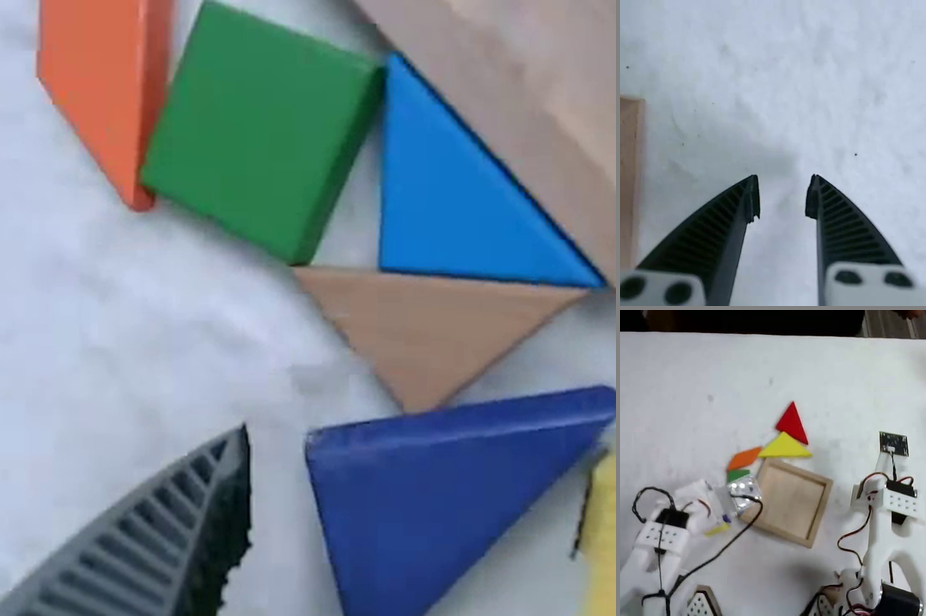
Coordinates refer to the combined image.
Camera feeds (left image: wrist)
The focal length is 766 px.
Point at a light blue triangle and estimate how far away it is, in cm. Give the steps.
Position in the image: (464, 194)
Edges: (386, 271), (502, 165)
Size in the image = √((502 - 386)² + (271 - 165)²) = 157 px
Actual size ≈ 2.3 cm
Distance = focal length · actual size / size in the image = 766 · 2.3 / 157 = 11.2 cm
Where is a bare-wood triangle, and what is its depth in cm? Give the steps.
Position in the image: (431, 330)
Edges: (429, 407), (441, 277)
Size in the image = √((441 - 429)² + (407 - 277)²) = 131 px
Actual size ≈ 2.1 cm
Distance = focal length · actual size / size in the image = 766 · 2.1 / 131 = 12.3 cm
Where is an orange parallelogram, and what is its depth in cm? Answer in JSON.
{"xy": [101, 53], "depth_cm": 13.7}
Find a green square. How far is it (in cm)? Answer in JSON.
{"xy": [264, 125], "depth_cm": 12.5}
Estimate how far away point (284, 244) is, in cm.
12.6
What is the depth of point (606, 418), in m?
0.109
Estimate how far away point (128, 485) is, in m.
0.157
